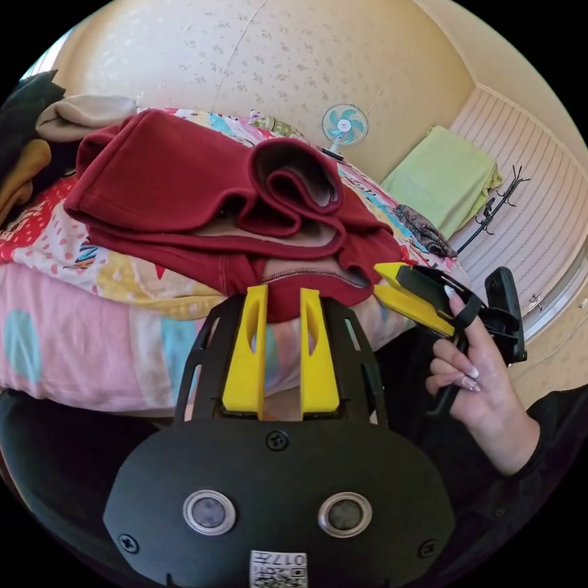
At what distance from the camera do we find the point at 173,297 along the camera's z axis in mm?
143

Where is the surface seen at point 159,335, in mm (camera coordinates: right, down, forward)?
(-113, 35, 133)

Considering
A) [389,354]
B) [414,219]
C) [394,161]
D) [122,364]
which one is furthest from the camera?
[394,161]

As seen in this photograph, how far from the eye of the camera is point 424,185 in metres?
1.851

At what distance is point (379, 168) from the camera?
2.103m

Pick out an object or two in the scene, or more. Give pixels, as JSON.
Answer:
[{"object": "patterned quilt", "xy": [62, 301]}, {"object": "small fan", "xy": [343, 125]}, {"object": "red thermal shirt", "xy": [217, 193]}]

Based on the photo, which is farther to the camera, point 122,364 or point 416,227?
point 416,227

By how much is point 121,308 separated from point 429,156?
3.104 meters

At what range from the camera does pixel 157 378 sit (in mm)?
129

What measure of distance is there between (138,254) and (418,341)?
1.938 feet

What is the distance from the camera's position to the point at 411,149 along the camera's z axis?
188.7cm

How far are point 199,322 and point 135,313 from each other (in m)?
0.058

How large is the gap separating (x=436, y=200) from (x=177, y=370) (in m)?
2.782

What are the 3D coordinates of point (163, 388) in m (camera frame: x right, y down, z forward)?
(-0.116, 0.085, 0.133)

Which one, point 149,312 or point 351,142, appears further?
point 351,142

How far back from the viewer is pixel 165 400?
5.40 inches

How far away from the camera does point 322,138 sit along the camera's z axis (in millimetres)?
1597

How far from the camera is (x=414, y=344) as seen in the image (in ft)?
1.461
